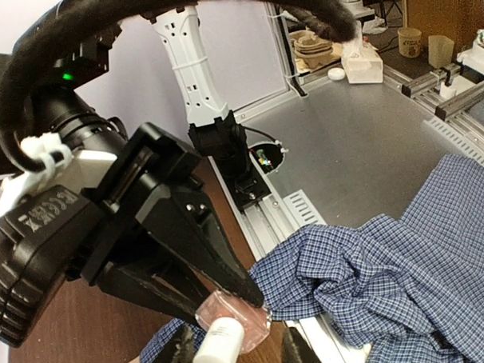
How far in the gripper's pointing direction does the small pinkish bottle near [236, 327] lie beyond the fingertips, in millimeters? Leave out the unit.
12

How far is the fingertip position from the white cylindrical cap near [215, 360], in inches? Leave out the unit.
0.5

